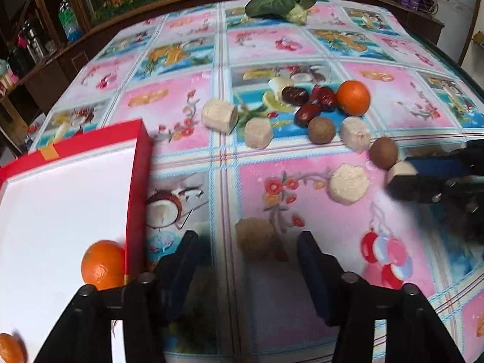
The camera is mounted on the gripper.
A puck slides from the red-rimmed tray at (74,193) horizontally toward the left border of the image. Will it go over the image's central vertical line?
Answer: No
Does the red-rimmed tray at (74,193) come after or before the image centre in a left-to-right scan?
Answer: Before
